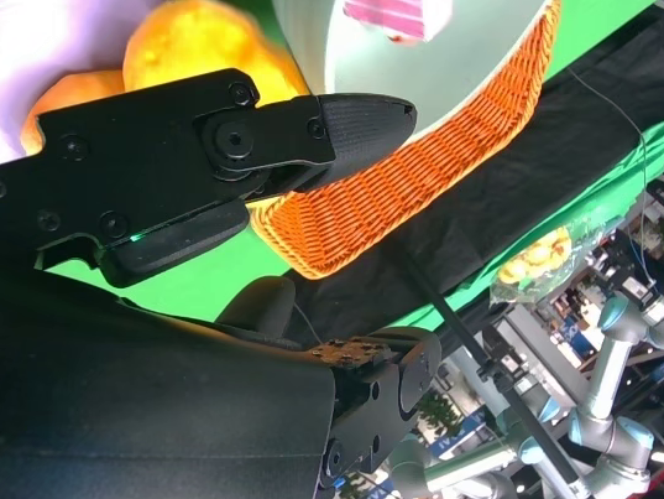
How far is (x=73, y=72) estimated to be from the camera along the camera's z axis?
0.894 ft

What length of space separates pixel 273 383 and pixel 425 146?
472 mm

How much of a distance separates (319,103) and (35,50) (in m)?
0.231

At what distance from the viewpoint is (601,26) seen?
2.043 feet

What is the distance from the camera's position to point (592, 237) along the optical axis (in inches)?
41.68

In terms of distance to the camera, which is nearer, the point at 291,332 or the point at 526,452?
the point at 291,332

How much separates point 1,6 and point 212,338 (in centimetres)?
24.1

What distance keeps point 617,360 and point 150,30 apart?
1548 millimetres

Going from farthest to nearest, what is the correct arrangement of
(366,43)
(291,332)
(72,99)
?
(291,332)
(366,43)
(72,99)

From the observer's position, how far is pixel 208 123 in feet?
0.266

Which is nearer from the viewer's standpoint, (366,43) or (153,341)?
(153,341)

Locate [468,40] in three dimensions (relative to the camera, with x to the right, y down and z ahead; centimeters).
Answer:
(9.2, -14.1, 31.9)

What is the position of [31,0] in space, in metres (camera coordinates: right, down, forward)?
(-0.140, -0.116, 0.227)

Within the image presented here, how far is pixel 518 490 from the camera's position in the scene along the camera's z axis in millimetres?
1532

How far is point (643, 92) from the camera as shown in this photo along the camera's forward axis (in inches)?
37.44

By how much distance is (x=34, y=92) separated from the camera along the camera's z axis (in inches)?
10.54

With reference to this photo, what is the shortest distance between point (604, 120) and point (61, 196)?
108.9 cm

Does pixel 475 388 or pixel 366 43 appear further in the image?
pixel 475 388

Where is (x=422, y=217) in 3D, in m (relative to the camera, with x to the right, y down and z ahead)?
(0.184, -0.065, 0.973)

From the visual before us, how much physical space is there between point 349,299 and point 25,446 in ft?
2.996

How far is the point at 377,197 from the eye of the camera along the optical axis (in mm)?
507

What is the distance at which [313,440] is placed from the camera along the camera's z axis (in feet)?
0.248

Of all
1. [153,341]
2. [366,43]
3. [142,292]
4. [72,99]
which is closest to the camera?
[153,341]
